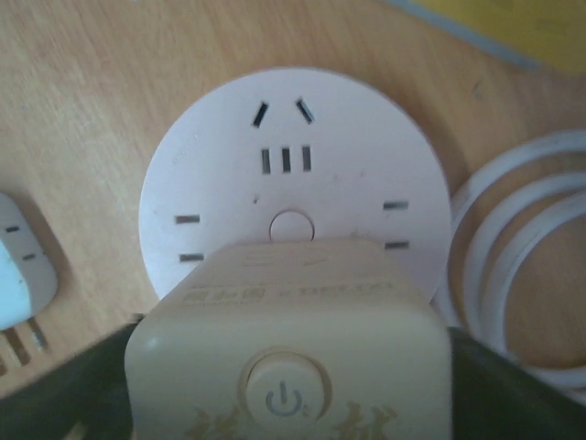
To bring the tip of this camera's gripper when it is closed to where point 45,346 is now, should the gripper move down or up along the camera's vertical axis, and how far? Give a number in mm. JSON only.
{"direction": "down", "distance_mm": 22}

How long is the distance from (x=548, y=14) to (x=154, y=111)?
0.414 feet

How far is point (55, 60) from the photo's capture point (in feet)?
0.454

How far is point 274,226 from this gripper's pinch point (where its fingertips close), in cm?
3.7

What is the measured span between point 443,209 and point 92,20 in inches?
5.69

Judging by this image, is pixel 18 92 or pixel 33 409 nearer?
pixel 33 409

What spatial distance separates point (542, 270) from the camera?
14.1cm

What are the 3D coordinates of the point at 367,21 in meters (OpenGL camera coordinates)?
(0.028, 0.072, -0.131)

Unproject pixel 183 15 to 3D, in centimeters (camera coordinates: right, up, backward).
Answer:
(-4.0, 7.6, -13.4)

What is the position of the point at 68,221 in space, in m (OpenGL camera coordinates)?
(-0.092, -0.002, -0.147)

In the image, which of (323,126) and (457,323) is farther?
(457,323)

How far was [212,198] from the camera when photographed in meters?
0.114

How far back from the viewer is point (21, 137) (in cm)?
14.3

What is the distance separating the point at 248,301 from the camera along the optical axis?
0.212ft

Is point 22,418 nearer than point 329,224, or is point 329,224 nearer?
point 22,418

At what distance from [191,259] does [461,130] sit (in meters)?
0.109

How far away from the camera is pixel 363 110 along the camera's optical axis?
0.108m

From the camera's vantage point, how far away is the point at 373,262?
3.29 inches

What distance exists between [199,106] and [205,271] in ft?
0.176

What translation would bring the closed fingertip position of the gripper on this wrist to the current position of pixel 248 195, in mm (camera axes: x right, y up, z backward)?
(-14, 41, -18)

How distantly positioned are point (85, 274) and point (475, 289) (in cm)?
15.6

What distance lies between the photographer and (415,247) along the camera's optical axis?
11.3cm

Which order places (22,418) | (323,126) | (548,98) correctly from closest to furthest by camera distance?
1. (22,418)
2. (323,126)
3. (548,98)

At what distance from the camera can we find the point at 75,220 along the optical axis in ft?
0.482

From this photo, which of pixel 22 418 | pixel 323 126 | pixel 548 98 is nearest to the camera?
pixel 22 418

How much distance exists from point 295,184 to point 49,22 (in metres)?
0.116

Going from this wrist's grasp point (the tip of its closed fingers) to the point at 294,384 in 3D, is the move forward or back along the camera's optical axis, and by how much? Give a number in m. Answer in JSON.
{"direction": "back", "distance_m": 0.039}
